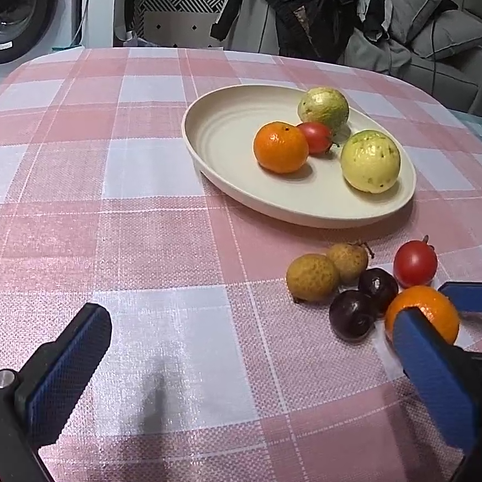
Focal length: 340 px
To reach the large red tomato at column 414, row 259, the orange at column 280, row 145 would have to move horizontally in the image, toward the right.
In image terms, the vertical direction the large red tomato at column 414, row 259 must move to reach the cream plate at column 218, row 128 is up.
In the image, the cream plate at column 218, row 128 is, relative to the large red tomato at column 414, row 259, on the left.
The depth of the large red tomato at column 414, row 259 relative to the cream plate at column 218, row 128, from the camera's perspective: closer.
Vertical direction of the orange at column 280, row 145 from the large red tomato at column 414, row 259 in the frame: up
